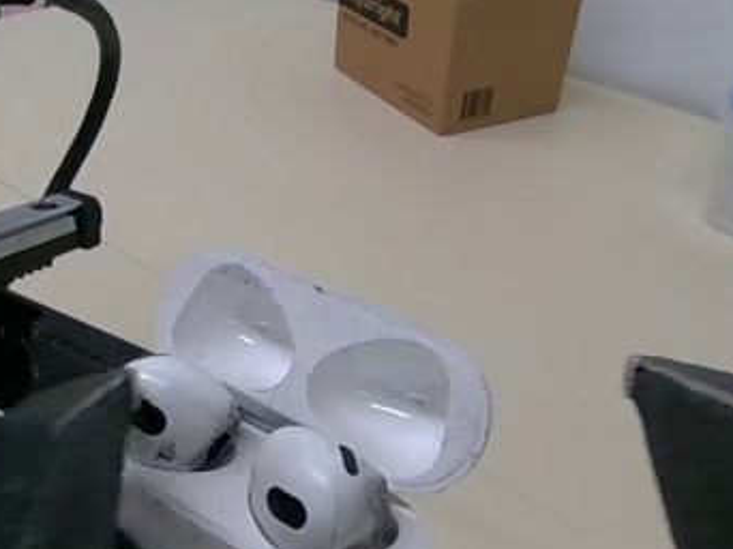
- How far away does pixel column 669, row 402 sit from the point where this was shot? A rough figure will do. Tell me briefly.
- Along the camera's viewing axis, pixel column 669, row 402 is 9 cm out.
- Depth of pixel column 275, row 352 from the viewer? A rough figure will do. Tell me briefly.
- In camera coordinates, pixel column 275, row 352 has a depth of 12 cm.
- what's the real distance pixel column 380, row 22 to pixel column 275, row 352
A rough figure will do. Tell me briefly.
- A string stretched from pixel column 380, row 22 to pixel column 275, row 352 would measure 50 cm.
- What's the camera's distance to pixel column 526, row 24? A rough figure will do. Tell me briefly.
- The estimated depth of pixel column 526, row 24 from the camera is 55 cm.
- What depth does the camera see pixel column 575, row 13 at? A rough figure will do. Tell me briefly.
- The estimated depth of pixel column 575, row 13 from the camera is 56 cm.
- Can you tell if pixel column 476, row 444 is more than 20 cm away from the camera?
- no
